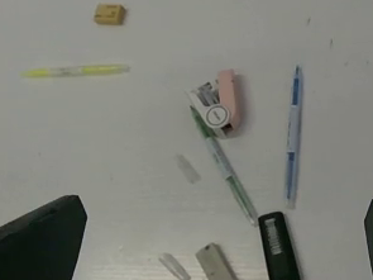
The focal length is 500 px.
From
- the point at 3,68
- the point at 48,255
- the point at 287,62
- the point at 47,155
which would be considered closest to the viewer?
the point at 48,255

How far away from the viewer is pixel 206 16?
0.560 m

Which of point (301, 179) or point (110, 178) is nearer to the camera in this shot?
point (301, 179)

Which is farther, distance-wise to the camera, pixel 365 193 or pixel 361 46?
pixel 361 46

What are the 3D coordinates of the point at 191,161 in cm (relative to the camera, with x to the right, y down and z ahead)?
(0.6, 2.2, 50.8)

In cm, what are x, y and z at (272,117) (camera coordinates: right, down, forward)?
(8.6, -2.3, 49.0)

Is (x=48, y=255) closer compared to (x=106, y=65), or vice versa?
(x=48, y=255)

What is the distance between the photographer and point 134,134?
54.3 cm

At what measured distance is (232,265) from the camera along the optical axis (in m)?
0.457

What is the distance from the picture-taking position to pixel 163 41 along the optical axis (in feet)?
1.872

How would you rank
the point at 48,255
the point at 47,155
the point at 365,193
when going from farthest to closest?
1. the point at 47,155
2. the point at 365,193
3. the point at 48,255

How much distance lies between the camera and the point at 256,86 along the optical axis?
0.509 m

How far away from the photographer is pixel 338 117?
0.465 m

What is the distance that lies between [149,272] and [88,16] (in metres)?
0.322

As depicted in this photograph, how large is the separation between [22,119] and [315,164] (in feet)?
1.150

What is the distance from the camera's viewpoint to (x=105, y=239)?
51.5 centimetres

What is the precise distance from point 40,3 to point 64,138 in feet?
0.663

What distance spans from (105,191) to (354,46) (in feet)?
0.974

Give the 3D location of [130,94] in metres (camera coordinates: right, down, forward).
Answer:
(-0.061, -0.050, 0.563)

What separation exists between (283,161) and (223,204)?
0.236 ft

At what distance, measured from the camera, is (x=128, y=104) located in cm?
56.0

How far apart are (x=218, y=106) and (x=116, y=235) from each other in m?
0.166

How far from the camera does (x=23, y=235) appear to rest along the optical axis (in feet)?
0.381
